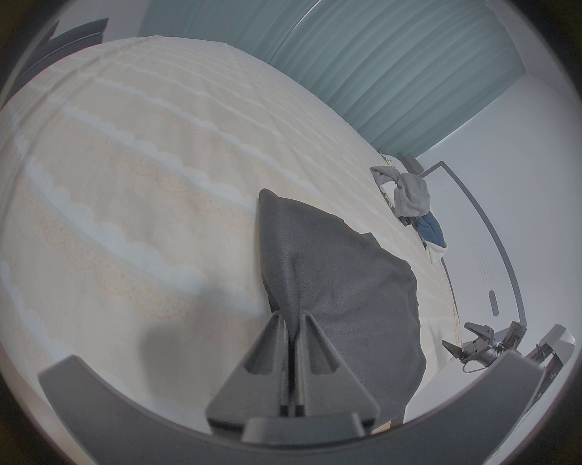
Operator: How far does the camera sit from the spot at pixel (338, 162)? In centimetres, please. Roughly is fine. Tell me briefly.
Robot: Looks like 33 cm.
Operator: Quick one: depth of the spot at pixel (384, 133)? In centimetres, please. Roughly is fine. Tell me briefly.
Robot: Depth: 124 cm.
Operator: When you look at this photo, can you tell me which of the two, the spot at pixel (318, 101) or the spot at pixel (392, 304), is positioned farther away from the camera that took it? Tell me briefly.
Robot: The spot at pixel (318, 101) is further.
